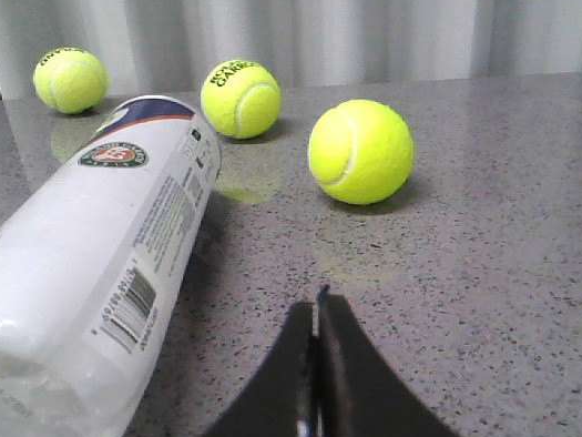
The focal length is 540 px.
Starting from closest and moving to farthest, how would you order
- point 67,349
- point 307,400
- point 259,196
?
point 307,400 < point 67,349 < point 259,196

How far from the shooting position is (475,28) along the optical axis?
604 millimetres

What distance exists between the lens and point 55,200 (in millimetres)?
212

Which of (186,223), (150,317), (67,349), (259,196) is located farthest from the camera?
(259,196)

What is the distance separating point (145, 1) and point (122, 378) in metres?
0.536

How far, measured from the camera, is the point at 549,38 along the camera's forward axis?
0.616 m

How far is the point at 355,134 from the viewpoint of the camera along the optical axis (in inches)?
12.41

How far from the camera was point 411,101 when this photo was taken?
547 millimetres

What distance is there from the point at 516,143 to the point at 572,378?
25.8cm

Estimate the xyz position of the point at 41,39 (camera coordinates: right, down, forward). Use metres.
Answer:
(-0.289, -0.208, 0.640)

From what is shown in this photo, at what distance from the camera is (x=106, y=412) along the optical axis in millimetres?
165

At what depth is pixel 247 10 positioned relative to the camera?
23.73 inches

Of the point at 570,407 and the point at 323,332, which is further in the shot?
the point at 570,407

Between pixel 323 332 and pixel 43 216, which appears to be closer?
pixel 323 332

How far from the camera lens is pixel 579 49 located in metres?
0.616

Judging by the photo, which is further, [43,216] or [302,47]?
[302,47]

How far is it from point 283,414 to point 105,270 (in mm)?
125

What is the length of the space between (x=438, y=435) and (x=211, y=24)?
613 millimetres

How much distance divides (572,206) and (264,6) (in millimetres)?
416

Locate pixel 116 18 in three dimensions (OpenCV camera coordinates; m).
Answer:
(-0.192, -0.222, 0.605)

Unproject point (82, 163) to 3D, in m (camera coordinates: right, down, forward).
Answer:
(-0.091, -0.024, 0.241)

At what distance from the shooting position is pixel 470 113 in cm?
50.2

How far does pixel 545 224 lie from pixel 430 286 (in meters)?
0.096
